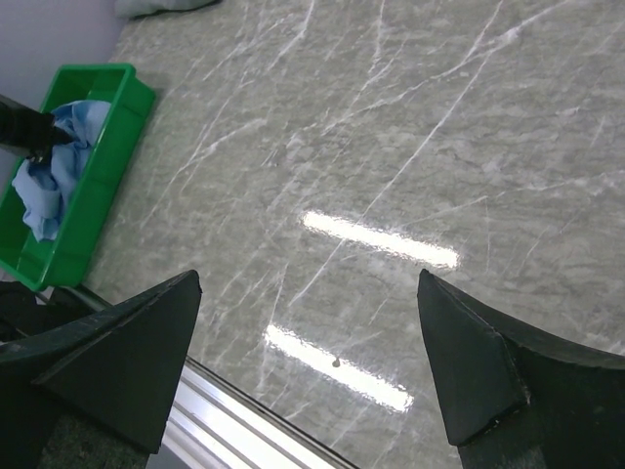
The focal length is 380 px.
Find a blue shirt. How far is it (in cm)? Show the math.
Pixel: (54, 166)
Endpoints: (27, 225), (81, 99)
Size in pixels = √((81 − 27)² + (225 − 99)²) = 137 px
Actual size ≈ 21.6 cm
Depth = focal length × actual size ÷ size in pixels = 380 × 21.6 ÷ 137 = 59.9 cm
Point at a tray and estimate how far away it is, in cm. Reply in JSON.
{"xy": [110, 147], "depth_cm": 58.9}
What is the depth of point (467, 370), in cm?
9.8
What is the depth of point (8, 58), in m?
0.652
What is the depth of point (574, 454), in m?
0.061
